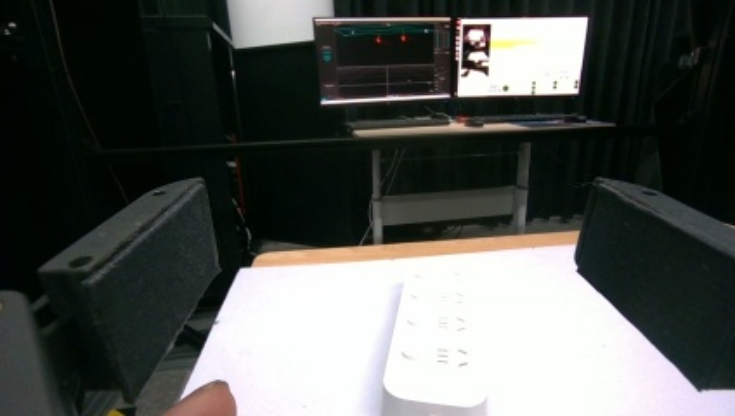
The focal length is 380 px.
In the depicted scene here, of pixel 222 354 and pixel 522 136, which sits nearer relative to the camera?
pixel 222 354

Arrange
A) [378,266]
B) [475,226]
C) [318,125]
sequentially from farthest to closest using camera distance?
[475,226] > [318,125] > [378,266]

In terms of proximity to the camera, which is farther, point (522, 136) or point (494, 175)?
point (494, 175)

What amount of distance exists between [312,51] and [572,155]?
188.0 cm

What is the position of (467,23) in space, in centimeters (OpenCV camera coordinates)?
(46.9, -87.3, 176.6)

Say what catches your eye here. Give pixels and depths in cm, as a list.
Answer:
- power strip (437, 347): 28.6 cm

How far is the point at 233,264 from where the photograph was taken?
1641 mm

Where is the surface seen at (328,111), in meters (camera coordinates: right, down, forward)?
(-0.214, -0.526, 2.049)

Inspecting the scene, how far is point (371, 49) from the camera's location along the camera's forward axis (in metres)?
1.728

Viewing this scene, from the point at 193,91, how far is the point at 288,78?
68.7 centimetres

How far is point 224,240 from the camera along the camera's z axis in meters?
1.601

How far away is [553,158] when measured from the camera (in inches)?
101.72

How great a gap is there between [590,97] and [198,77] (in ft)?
7.746

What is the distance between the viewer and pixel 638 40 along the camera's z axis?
2381 millimetres

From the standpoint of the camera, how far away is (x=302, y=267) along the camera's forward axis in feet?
1.662

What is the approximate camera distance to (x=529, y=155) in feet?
6.364

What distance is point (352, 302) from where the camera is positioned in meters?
0.413

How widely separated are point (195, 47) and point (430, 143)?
0.948m
